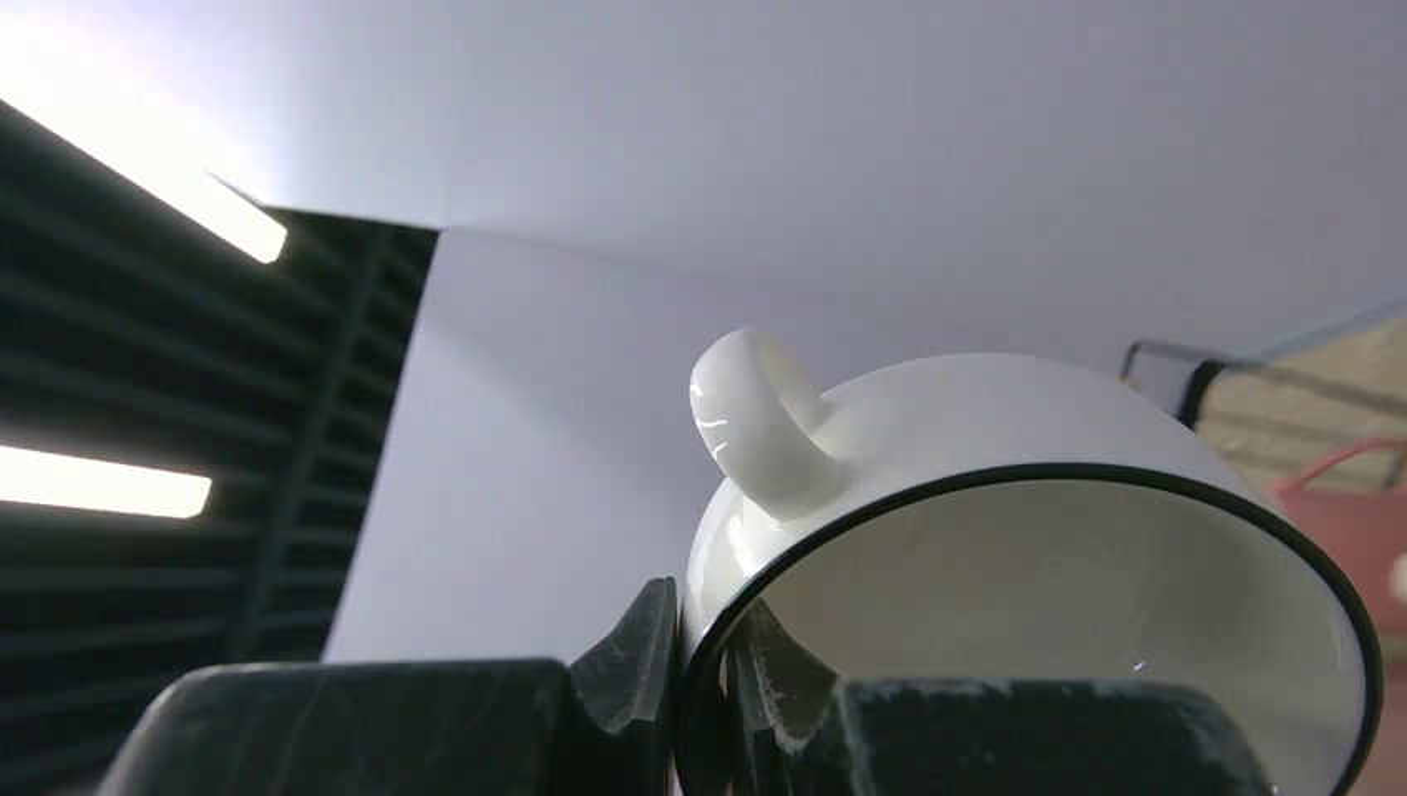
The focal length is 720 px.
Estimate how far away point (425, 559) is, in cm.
82.5
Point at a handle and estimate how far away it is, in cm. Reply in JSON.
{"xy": [754, 398], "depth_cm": 10.3}
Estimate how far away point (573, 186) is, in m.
0.74
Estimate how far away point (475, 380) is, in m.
0.86
